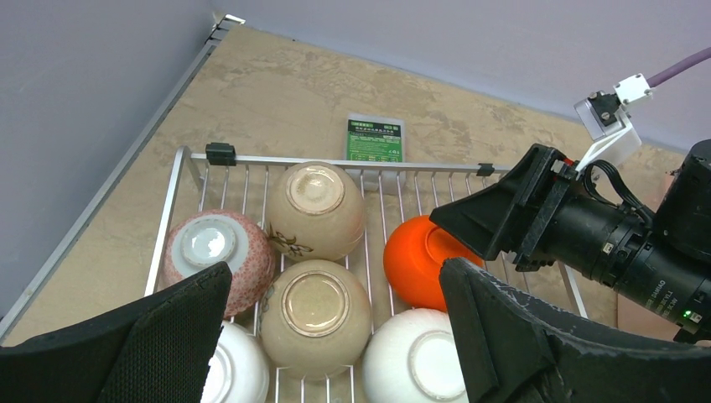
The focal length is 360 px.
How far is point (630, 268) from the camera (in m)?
0.243
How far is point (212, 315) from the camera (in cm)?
12.7
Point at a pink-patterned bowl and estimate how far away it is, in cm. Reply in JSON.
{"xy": [218, 237], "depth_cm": 33.4}
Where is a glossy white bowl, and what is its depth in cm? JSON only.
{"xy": [411, 360], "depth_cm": 29.8}
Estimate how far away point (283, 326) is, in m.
0.301
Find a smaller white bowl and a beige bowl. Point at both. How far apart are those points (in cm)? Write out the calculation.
Smaller white bowl: pixel (238, 375), depth ≈ 29.2 cm
Beige bowl: pixel (314, 201), depth ≈ 35.9 cm
Gap in the image plane ≈ 15.3 cm
Depth gap = 35.9 − 29.2 = 6.7 cm
Straight-line distance = √(gap in the image plane² + depth gap²) = √(15.3² + 6.7²) = 16.7 cm
